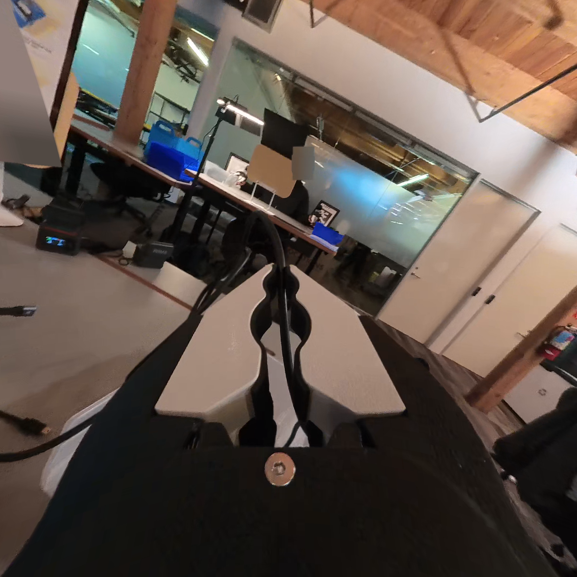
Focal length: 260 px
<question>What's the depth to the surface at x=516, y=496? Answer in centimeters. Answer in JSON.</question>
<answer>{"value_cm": 193.0}</answer>
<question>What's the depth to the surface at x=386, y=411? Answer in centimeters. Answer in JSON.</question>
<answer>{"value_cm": 6.5}</answer>
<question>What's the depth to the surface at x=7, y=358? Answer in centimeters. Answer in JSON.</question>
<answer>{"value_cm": 34.6}</answer>
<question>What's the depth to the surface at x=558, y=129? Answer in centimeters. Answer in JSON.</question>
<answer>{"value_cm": 315.4}</answer>
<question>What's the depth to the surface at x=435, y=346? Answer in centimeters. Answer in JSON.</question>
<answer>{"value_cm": 419.9}</answer>
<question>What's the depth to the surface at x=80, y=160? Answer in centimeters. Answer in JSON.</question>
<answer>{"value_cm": 222.9}</answer>
